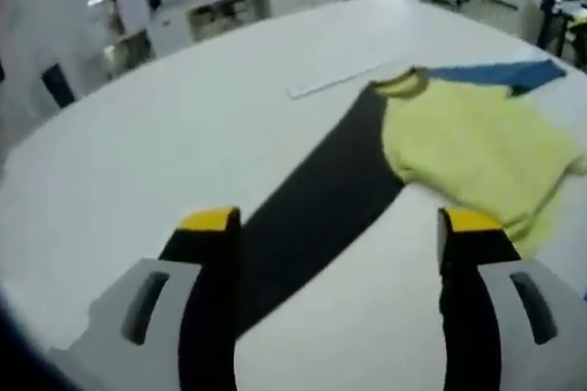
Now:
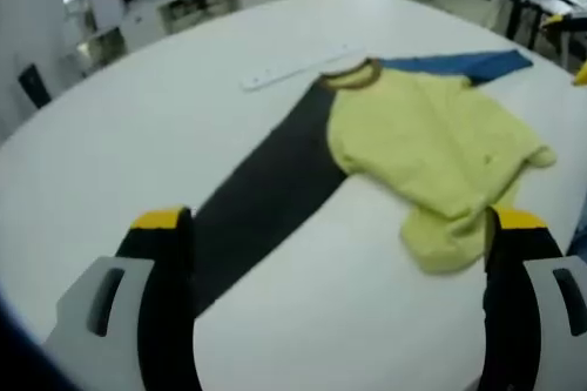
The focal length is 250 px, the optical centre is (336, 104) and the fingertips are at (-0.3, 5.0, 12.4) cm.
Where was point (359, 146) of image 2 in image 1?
[415, 154]
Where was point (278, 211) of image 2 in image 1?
[336, 220]
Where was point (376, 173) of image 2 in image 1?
[432, 181]
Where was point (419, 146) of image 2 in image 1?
[471, 154]
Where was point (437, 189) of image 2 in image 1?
[489, 197]
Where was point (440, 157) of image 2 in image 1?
[491, 166]
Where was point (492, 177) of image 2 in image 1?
[538, 186]
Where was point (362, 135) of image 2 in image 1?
[416, 143]
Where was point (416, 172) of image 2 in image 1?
[469, 180]
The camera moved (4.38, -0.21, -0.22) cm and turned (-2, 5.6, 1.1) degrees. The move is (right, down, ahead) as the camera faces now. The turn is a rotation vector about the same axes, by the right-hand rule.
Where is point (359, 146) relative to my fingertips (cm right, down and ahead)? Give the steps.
Match in image 1: (415, 154)
Lens distortion: too large to triangulate
Depth: about 33.5 cm
Right of the camera = (x - centre x) * depth / focal length = (359 - 336) * 33.5 / 250 = 3.1 cm
Down from the camera = (y - centre y) * depth / focal length = (146 - 104) * 33.5 / 250 = 5.6 cm
From the fingertips = (right, down, depth) - fingertips = (3.1, 5.6, 33.5) - (-0.3, 5.0, 12.4) = (3.4, 0.6, 21.1) cm
Between the fingers? no
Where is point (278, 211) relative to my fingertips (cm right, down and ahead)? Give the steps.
Match in image 1: (336, 220)
Lens distortion: too large to triangulate
Depth: about 27.1 cm
Right of the camera: about -6.8 cm
Down from the camera: about 12.7 cm
From the fingertips = (right, down, depth) - fingertips = (-6.8, 12.7, 27.1) - (-0.3, 5.0, 12.4) = (-6.5, 7.7, 14.7) cm
Between the fingers? no
